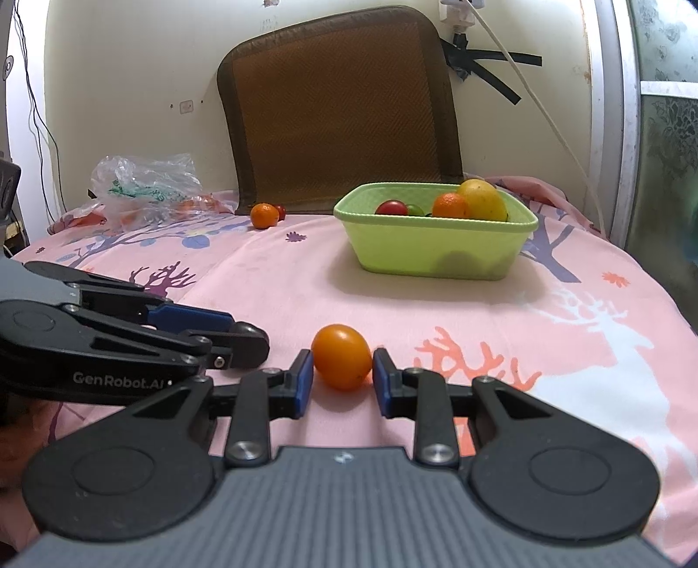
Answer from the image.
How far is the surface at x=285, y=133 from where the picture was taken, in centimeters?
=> about 49.6 centimeters
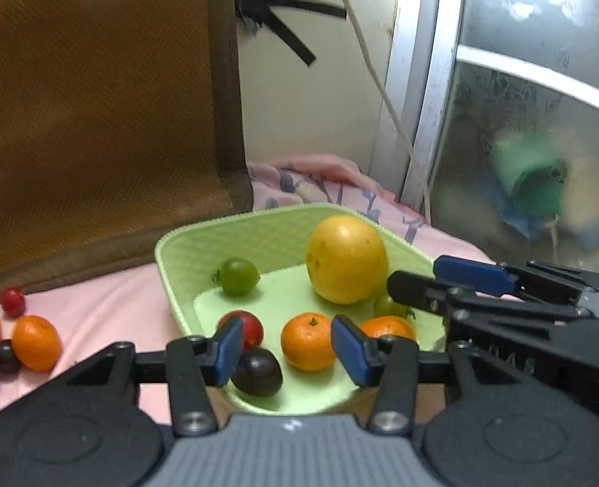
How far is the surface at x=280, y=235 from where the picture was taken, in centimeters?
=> about 27.5 centimeters
